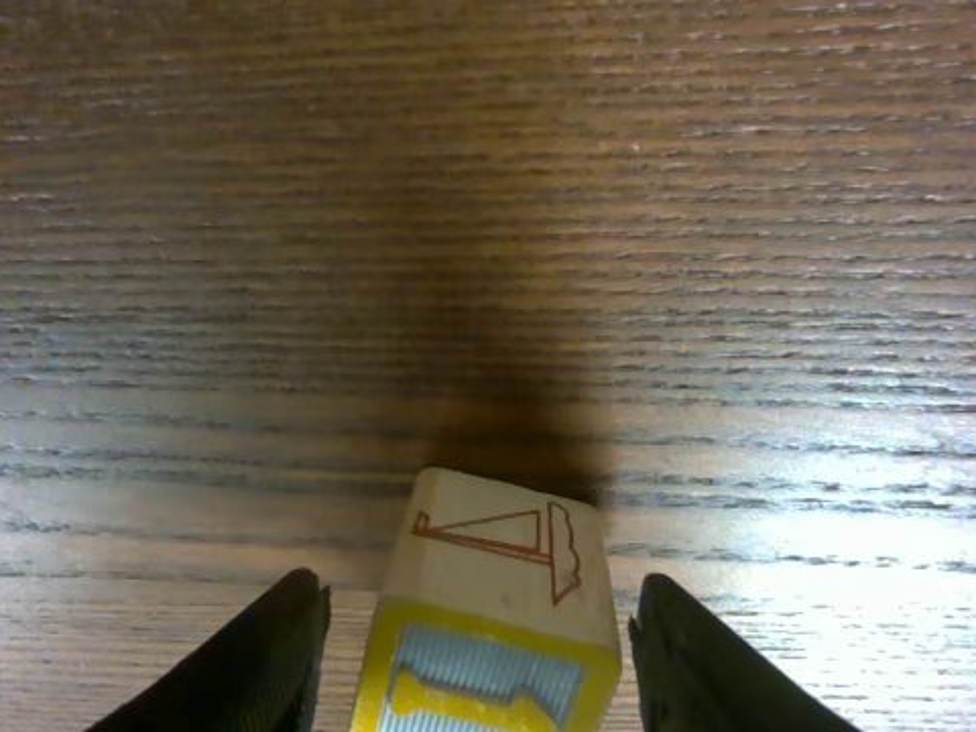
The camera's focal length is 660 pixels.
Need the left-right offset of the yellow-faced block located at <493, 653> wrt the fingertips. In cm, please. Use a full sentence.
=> The left/right displacement of the yellow-faced block located at <493, 653> relative to the tool tip is 0.2 centimetres right.
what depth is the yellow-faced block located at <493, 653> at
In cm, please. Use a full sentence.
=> The distance from the camera to the yellow-faced block located at <493, 653> comes out to 7.9 centimetres.
